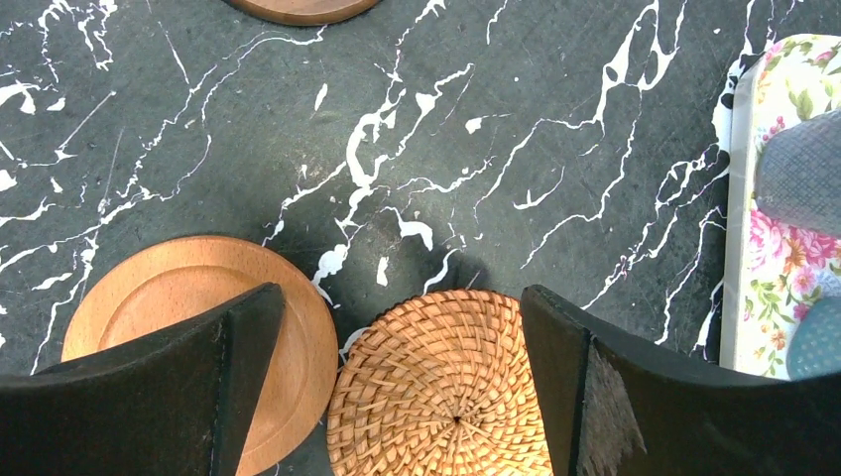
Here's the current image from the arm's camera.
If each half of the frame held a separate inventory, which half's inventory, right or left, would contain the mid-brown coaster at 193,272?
left
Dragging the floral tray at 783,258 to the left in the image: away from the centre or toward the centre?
toward the centre
